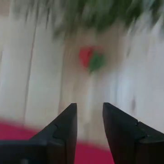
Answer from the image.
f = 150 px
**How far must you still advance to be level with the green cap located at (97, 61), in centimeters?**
11.1 cm

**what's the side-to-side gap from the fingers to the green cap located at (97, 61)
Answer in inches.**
right by 0.8 in

